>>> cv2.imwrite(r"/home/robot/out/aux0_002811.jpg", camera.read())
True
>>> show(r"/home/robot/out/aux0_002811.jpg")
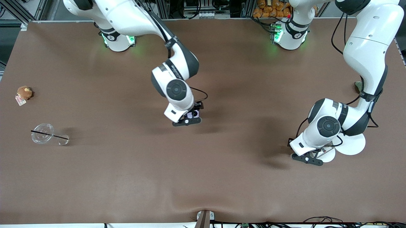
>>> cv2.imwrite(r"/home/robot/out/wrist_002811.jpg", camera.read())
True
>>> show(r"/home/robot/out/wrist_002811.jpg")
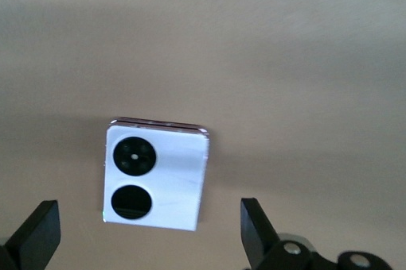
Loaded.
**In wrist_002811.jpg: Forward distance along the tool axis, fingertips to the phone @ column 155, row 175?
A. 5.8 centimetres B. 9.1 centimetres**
A. 5.8 centimetres

